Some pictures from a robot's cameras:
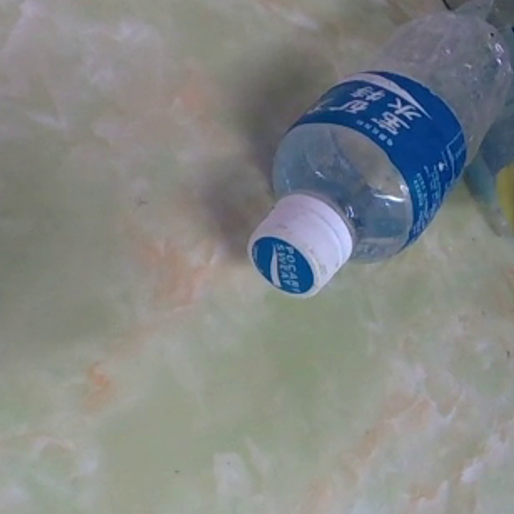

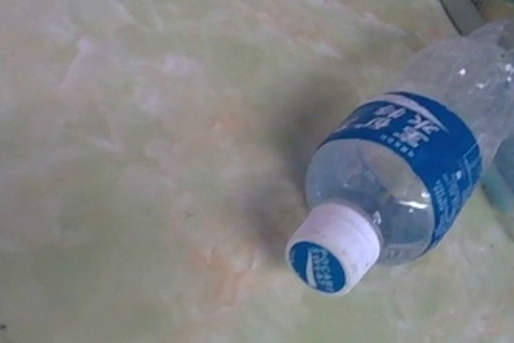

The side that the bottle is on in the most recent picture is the right.
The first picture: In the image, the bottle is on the right.
